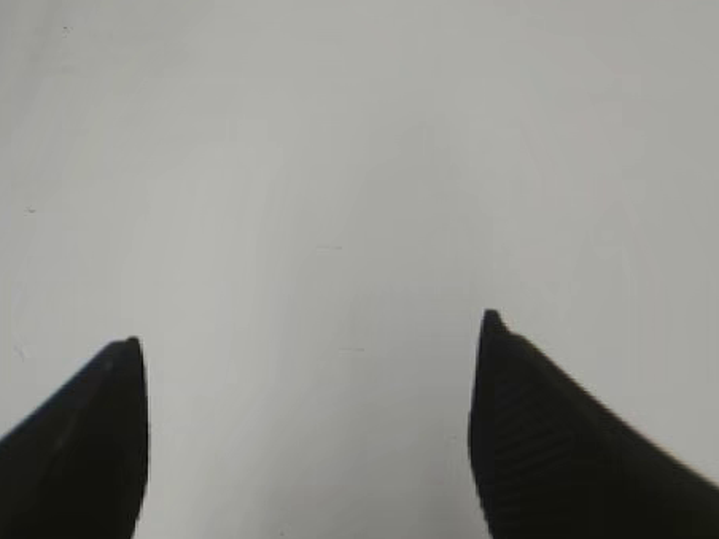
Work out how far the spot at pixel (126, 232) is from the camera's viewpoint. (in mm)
389 millimetres
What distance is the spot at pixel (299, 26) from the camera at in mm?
474 millimetres
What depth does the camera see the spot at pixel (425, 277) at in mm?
389 millimetres
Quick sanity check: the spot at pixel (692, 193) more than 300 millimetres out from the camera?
yes
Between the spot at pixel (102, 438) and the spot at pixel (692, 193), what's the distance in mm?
396 millimetres
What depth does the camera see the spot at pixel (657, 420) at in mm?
359 millimetres
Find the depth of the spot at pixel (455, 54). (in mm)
470 millimetres
